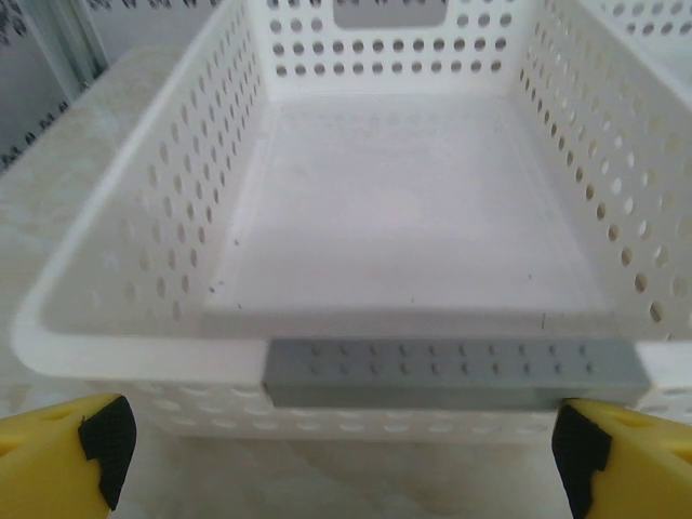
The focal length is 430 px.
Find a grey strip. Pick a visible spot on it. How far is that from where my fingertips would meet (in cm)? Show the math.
Where the fingertips would meet: pixel (342, 418), depth ≈ 9.4 cm
Grey strip: pixel (381, 373), depth ≈ 9.1 cm
Ahead = object depth - fingertip depth = 9.1 - 9.4 = -0.3 cm
Right of the fingertips ≈ 0.8 cm
Down from the fingertips ≈ -1.1 cm
Total distance = √(ahead² + right² + down²) = √((-0.3)² + 0.8² + (-1.1)²) = 1.4 cm
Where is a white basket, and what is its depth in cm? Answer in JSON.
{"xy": [477, 173], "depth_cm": 26.0}
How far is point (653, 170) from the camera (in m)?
0.172
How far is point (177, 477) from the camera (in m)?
0.154
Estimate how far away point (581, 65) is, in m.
0.229
